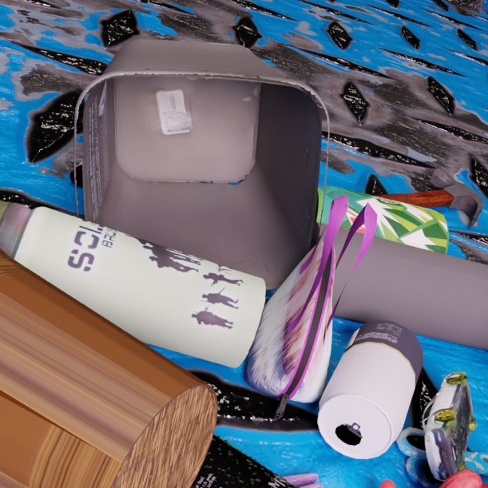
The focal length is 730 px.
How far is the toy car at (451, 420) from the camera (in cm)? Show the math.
Opposite edges: (443, 378), (454, 473)
Actual span ≈ 7.5 cm
Apparent span = √((454 - 443)² + (473 - 378)²) = 96 px
Distance = focal length × actual span / apparent span = 730 × 7.5 / 96 = 57.0 cm
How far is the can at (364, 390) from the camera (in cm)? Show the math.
Opposite edges: (404, 327), (340, 453)
Actual span ≈ 11.2 cm
Apparent span = √((404 - 340)² + (453 - 327)²) = 141 px
Distance = focal length × actual span / apparent span = 730 × 11.2 / 141 = 58.0 cm
